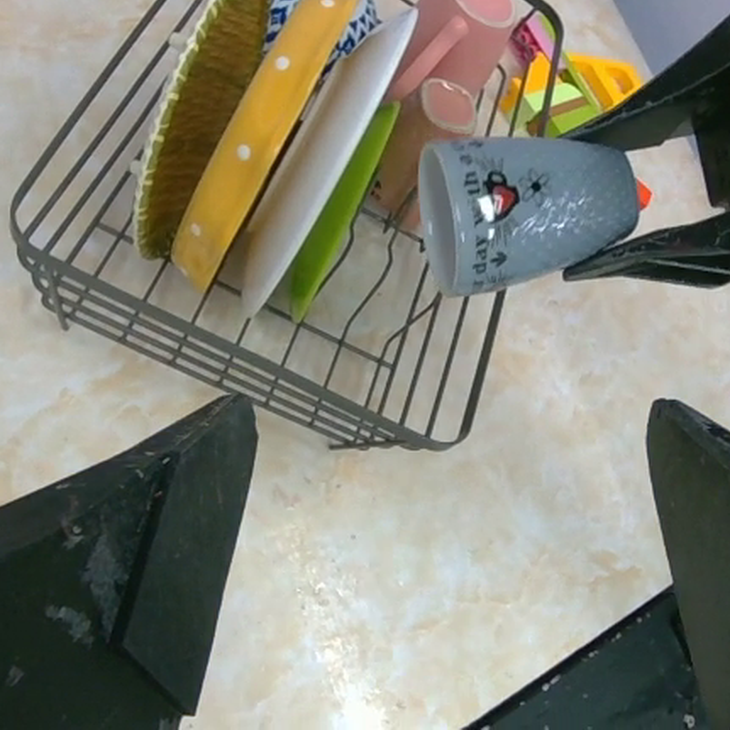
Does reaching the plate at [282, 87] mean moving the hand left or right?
left
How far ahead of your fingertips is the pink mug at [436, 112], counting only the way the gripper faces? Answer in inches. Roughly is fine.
roughly 13 inches
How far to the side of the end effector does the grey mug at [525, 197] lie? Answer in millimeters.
right 32 millimeters
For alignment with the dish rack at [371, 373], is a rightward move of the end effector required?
no
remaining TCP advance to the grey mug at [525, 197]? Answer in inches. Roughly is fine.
roughly 6 inches
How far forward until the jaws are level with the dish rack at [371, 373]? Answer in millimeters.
roughly 225 millimeters
